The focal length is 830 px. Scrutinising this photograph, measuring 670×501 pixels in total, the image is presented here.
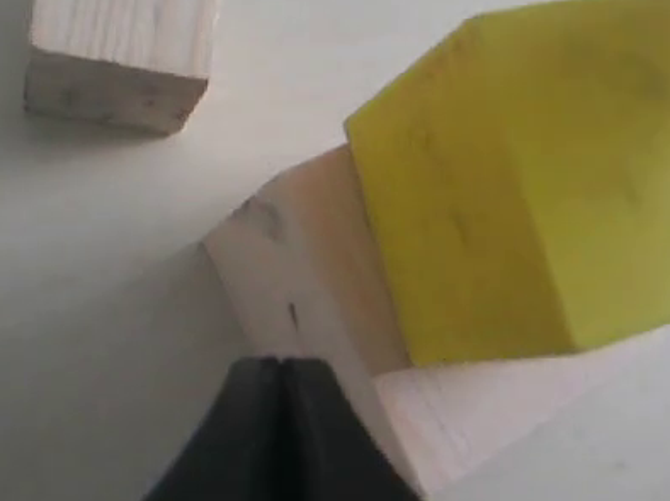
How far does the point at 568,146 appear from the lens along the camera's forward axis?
141 mm

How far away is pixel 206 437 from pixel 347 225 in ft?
0.344

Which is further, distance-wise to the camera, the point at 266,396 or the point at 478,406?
the point at 478,406

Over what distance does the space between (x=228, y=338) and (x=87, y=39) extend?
0.334ft

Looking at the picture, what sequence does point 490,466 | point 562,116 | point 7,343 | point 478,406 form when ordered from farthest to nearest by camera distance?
1. point 490,466
2. point 7,343
3. point 478,406
4. point 562,116

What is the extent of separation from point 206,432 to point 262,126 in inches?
7.80

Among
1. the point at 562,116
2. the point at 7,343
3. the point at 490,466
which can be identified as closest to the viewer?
the point at 562,116

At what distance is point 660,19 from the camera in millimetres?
154

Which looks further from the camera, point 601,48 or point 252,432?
point 601,48

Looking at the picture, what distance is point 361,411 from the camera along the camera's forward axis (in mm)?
199

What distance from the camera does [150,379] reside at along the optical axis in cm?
25.3

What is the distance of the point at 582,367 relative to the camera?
212 millimetres

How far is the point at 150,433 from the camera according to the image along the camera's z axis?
0.250 m

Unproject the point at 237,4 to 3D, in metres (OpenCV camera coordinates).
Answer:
(-0.034, -0.086, 0.286)

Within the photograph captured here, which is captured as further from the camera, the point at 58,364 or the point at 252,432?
the point at 58,364

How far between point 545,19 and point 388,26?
6.61 inches

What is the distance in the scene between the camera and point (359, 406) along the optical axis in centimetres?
19.9

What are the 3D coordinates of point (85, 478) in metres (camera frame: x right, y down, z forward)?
(-0.071, 0.065, 0.241)

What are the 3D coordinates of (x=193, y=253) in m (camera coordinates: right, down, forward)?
(-0.045, 0.001, 0.264)

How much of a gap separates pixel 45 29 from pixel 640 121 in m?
0.146

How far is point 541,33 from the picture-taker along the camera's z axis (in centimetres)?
14.4

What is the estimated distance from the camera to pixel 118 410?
0.813 ft

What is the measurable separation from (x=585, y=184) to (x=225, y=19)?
0.177 m
